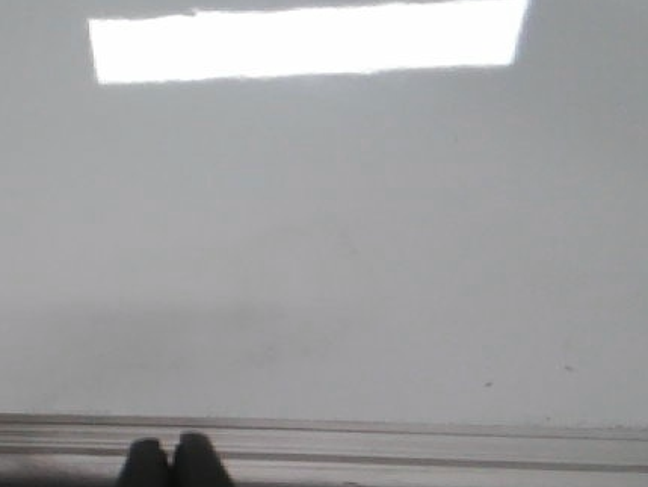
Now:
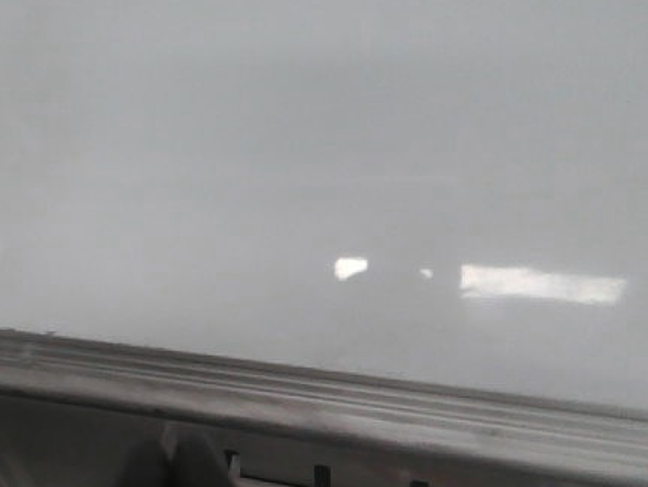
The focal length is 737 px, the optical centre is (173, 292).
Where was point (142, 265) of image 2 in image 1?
out of view
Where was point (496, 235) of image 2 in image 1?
[176, 278]
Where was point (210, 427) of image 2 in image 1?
out of view
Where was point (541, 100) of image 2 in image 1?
[199, 168]
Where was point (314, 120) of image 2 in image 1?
[22, 188]
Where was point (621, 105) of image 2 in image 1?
[258, 170]
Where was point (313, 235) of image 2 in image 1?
[24, 288]
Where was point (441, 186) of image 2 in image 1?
[130, 239]
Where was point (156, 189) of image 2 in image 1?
out of view
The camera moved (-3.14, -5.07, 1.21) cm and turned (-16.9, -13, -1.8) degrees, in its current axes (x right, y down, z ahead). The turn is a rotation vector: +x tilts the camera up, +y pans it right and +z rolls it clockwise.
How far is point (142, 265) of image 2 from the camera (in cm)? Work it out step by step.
Match in image 1: out of view, so can't triangulate
Depth by eye: about 21.7 cm
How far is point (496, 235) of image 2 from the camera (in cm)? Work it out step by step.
Match in image 1: (176, 278)
Lens distortion: small
With the camera's turn undone = (176, 278) rotated by (16.9, 13, 1.8) degrees = (356, 51)
Disparity in y = 51 - 235 = -184 px
Pixels from centre = 51 - 292 = -241 px
Depth = (focal length * move down - pixels from centre * move ahead) / disparity = (737 * (-5.07) - (-241) * 1.21) / (-184) = (-3736.59 - (-291.61)) / (-184) = -3444.98 / (-184) = 18.7 cm
